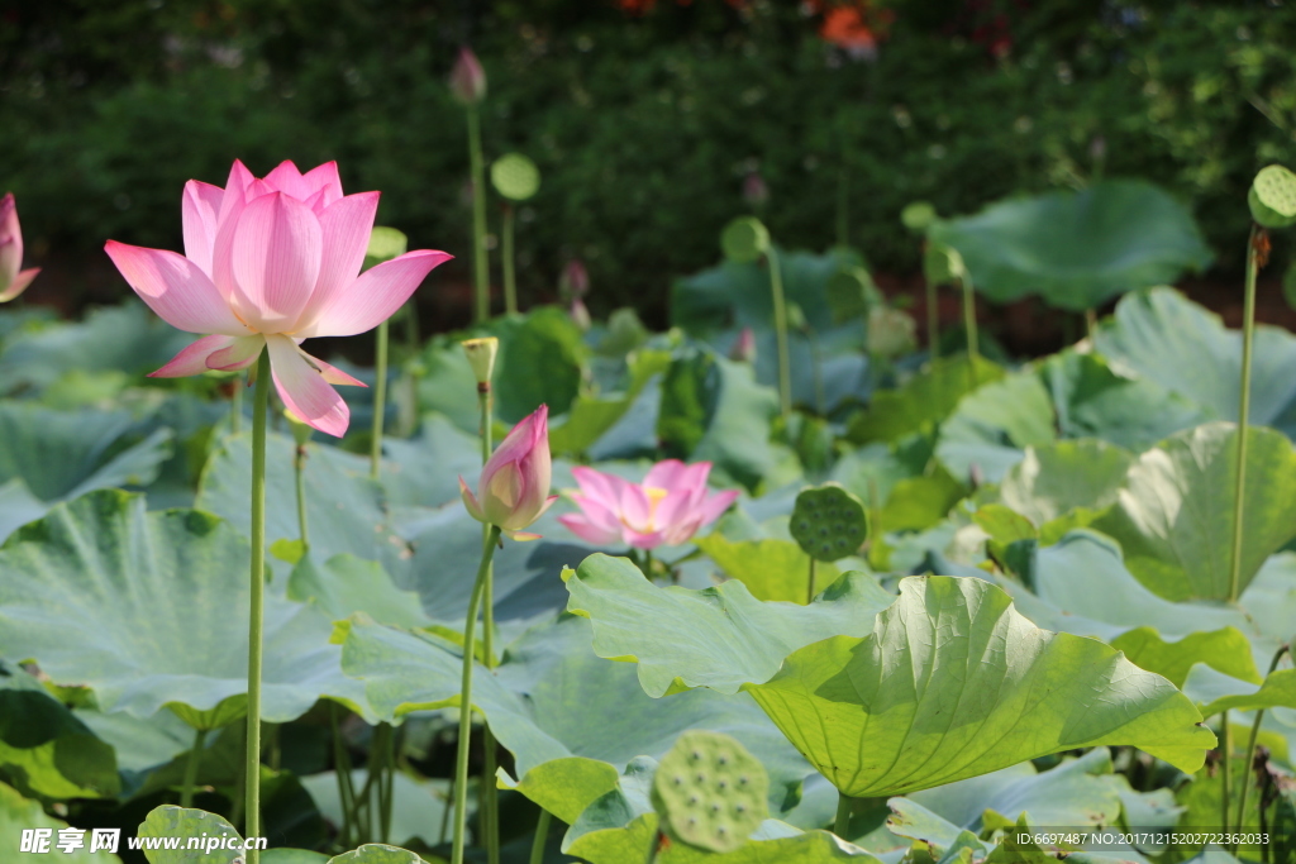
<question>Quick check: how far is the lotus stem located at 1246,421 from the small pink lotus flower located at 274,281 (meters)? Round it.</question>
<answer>1.0</answer>
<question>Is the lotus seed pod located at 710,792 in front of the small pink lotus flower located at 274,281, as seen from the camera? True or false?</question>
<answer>true</answer>
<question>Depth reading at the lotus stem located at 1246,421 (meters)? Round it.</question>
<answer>1.7</answer>
